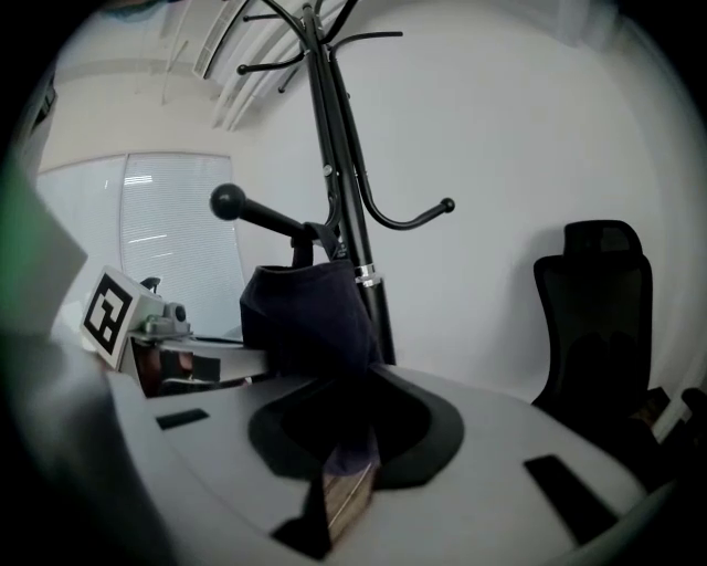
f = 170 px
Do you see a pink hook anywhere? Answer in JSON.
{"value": false}
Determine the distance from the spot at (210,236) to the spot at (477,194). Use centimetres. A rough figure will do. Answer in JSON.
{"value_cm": 195}
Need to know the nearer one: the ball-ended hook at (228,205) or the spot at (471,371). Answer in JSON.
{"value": "ball-ended hook at (228,205)"}
